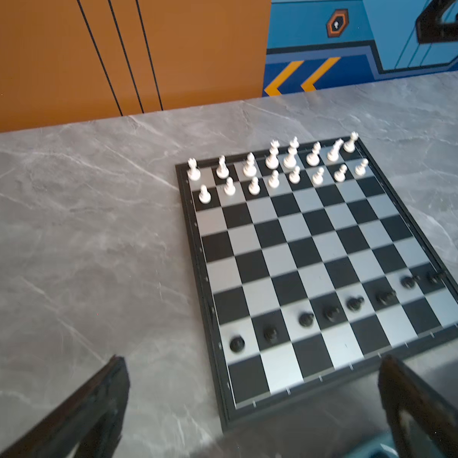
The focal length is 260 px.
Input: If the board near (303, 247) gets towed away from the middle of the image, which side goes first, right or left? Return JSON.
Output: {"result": "right"}
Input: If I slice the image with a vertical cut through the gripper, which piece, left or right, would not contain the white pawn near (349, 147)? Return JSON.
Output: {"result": "left"}
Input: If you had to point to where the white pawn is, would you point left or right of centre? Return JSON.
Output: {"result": "right"}
